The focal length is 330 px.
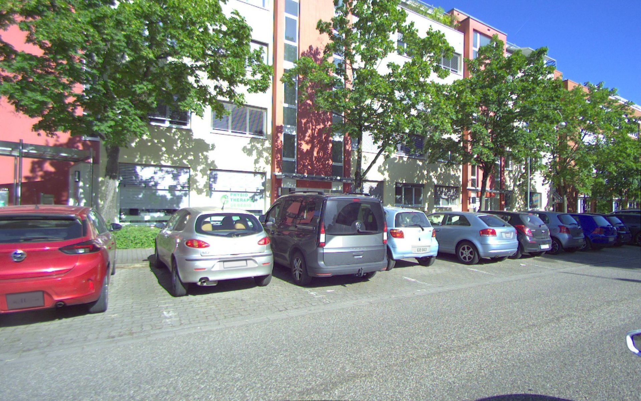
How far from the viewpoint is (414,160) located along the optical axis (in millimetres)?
23587

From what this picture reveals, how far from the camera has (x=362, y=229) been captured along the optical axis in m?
6.40

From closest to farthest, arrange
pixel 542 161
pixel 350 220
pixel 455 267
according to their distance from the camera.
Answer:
1. pixel 350 220
2. pixel 455 267
3. pixel 542 161

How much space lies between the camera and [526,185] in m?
31.2

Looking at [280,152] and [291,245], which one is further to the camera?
[280,152]

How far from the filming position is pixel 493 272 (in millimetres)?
7823

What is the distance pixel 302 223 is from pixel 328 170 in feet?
43.1

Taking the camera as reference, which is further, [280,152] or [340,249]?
[280,152]

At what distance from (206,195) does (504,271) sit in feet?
43.7

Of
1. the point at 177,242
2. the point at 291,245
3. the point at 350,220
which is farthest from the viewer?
the point at 291,245

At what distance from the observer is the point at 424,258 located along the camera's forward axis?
345 inches

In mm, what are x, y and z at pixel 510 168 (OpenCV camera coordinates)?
(17015, -2975, 29807)

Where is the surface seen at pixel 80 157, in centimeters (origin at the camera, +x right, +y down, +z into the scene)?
(-1257, -227, 1708)

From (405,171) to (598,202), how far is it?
2946cm

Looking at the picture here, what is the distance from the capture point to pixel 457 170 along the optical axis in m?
26.0

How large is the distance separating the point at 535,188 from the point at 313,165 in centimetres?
2493

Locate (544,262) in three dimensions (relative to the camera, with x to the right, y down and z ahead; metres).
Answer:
(6.38, 1.65, 9.49)

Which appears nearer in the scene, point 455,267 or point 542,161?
point 455,267

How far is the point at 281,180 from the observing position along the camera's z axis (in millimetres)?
17981

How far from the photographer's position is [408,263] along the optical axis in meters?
8.63

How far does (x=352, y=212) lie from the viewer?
21.5ft

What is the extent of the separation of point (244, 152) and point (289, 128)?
2893mm

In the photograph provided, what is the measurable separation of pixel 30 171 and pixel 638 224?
3047cm
